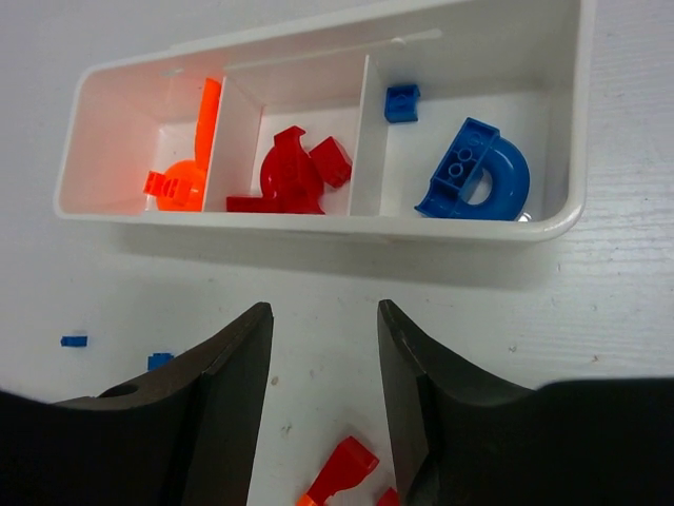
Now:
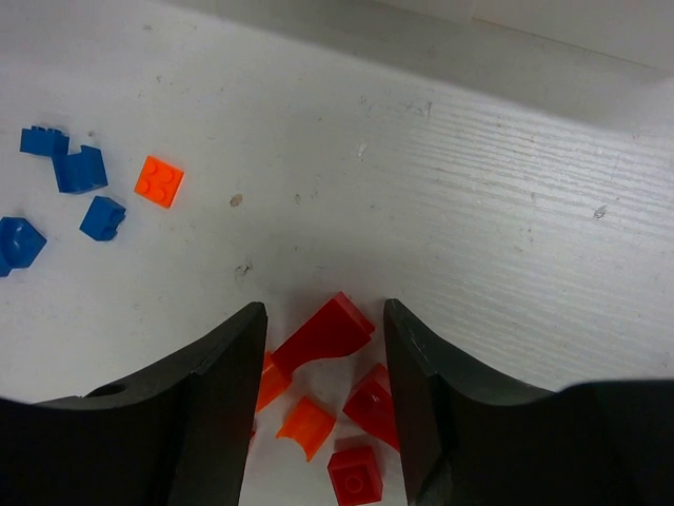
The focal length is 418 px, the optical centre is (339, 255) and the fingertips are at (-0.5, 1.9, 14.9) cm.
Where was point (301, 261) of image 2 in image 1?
[322, 417]
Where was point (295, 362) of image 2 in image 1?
[324, 495]
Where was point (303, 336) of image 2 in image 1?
[327, 474]
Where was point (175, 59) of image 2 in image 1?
[228, 296]
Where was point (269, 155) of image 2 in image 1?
[290, 347]
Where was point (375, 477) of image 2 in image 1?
out of view
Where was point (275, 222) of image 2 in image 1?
[301, 392]
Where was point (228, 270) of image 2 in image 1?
[276, 430]
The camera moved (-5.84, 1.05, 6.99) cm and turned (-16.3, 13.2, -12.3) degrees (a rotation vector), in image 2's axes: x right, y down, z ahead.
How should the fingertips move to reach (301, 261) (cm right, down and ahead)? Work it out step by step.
In image 1: (322, 417)
Lens distortion: small
Without the rotation = (322, 417) rotated by (16.3, -13.2, 12.3) degrees = (206, 278)
Disparity in x = 206 - 301 = -95 px
Pixels from centre = 206 - 339 = -133 px
Depth = (focal length · move right - pixels from centre · move ahead) / disparity = (418 · (-5.84) - (-133) · 6.99) / (-95) = (-2441.12 - (-929.67)) / (-95) = -1511.45 / (-95) = 15.9 cm
Right of the camera = (x - centre x) · depth / focal length = (301 - 339) · 15.9 / 418 = -1.4 cm
Down from the camera = (y - centre y) · depth / focal length = (261 - 255) · 15.9 / 418 = 0.2 cm
Offset = (right, down, depth) - fingertips = (-1.4, 0.2, 15.9) - (-0.5, 1.9, 14.9) = (-0.9, -1.7, 1.0) cm
Between the fingers? no
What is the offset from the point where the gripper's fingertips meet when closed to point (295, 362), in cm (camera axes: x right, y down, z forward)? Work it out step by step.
In image 1: (324, 495)
Lens distortion: small
Without the rotation = (324, 495) rotated by (16.3, -13.2, 12.3) degrees = (196, 346)
Disparity in x = 196 - 295 = -99 px
Pixels from centre = 196 - 339 = -143 px
Depth = (focal length · move right - pixels from centre · move ahead) / disparity = (418 · (-5.84) - (-143) · 6.99) / (-99) = (-2441.12 - (-999.57)) / (-99) = -1441.55 / (-99) = 14.6 cm
Right of the camera = (x - centre x) · depth / focal length = (295 - 339) · 14.6 / 418 = -1.5 cm
Down from the camera = (y - centre y) · depth / focal length = (362 - 255) · 14.6 / 418 = 3.7 cm
Offset = (right, down, depth) - fingertips = (-1.5, 3.7, 14.6) - (-0.5, 1.9, 14.9) = (-1.0, 1.8, -0.3) cm
Between the fingers? yes
